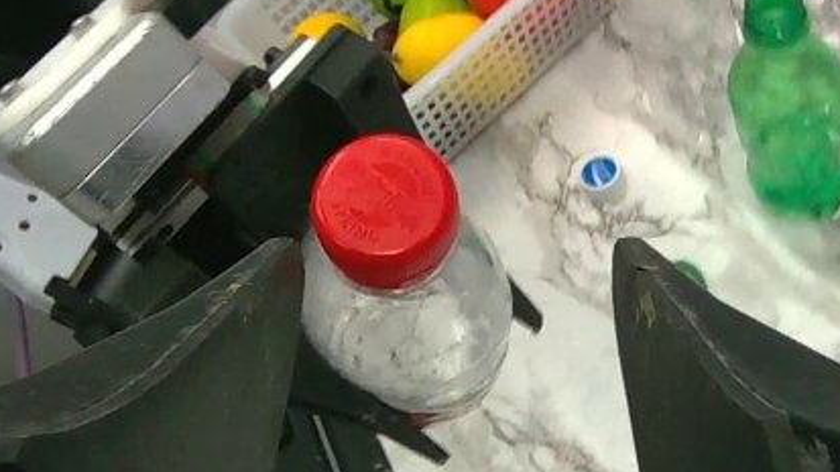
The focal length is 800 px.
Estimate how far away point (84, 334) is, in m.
0.47
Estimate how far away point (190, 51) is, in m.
0.17
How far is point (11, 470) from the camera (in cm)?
5.8
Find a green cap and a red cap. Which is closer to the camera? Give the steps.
Green cap: at (777, 21), depth: about 37.7 cm
Red cap: at (385, 198), depth: about 16.8 cm
Depths: 16.8 < 37.7
Closer: red cap
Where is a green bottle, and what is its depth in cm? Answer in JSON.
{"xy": [788, 86], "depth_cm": 39.1}
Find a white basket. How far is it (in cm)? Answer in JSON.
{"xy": [566, 1], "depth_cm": 59.0}
